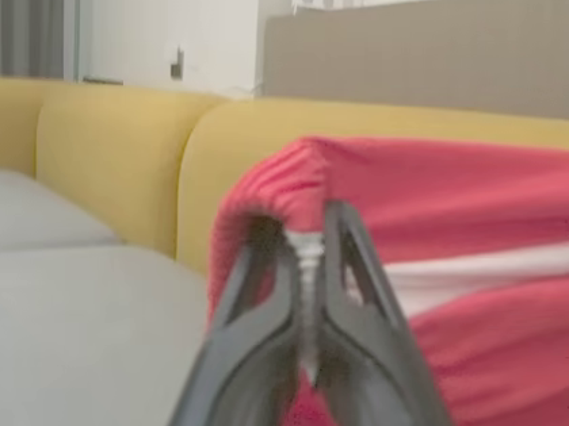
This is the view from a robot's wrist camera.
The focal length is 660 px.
What's the range from the camera to the surface at (140, 352) (meters)?
0.81 metres
Please report the distance between the lens and the surface at (430, 30). In meters, please.
1.23 metres
How much more depth does the surface at (172, 95) have than the surface at (499, 41) (meters)?
0.51 metres
What's the 3D distance the surface at (366, 369) to the surface at (499, 41) (meters)?
1.12 metres
The surface at (366, 369) and the surface at (103, 19): which is further from the camera?
The surface at (103, 19)
How much distance separates the camera from the surface at (358, 0) (meters)?
1.78 metres
How far are the surface at (358, 0) and the surface at (172, 95) from each other (meters)?
0.58 metres
